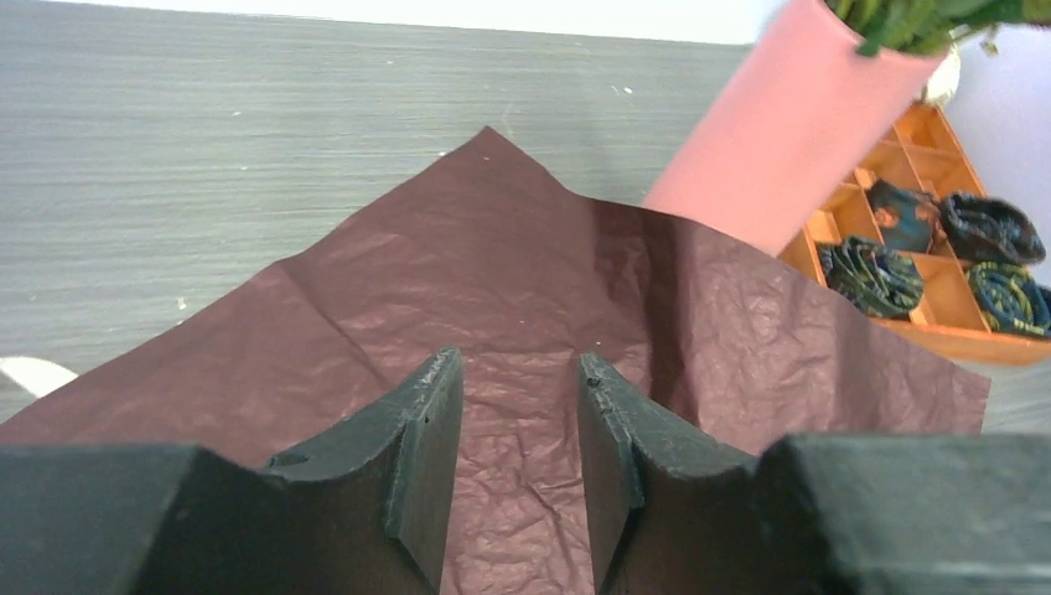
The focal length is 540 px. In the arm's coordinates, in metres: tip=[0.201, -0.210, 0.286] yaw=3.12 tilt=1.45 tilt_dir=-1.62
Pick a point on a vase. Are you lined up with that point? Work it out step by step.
Vase: at (812, 99)
Going straight down, the gripper lands at: (432, 530)
Offset right in the picture ≈ 0.176 m
Offset up in the picture ≈ 0.195 m
Picture right, in the arm's axes = (cos(yaw), sin(yaw)) = (cos(3.12), sin(3.12)) = (-1.000, 0.022)
Picture up, in the arm's axes = (-sin(yaw), cos(yaw)) = (-0.022, -1.000)
Move = offset right × picture right + offset up × picture up = 0.176 × (-1.000, 0.022) + 0.195 × (-0.022, -1.000) = (-0.180, -0.191) m
Goal = tip + move = (0.201, -0.210) + (-0.180, -0.191) = (0.021, -0.401) m
Distance to move = √((-0.180)² + (-0.191)²) = 0.262 m
Lined up (within 0.02 m)? 0.262 ≥ 0.02, so no
